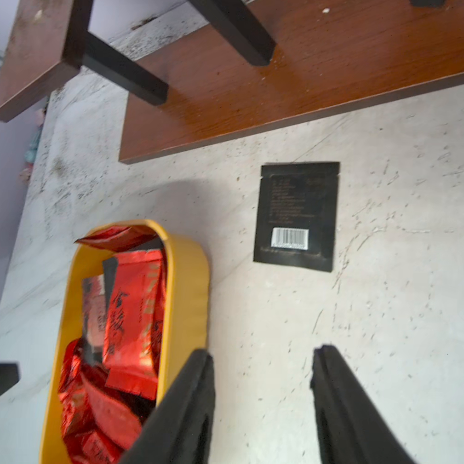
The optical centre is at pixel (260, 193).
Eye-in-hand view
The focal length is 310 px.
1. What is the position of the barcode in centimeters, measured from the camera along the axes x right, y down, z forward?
(2.5, 4.2, 27.6)
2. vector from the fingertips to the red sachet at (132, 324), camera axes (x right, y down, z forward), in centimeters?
(-10.6, 5.5, 16.0)
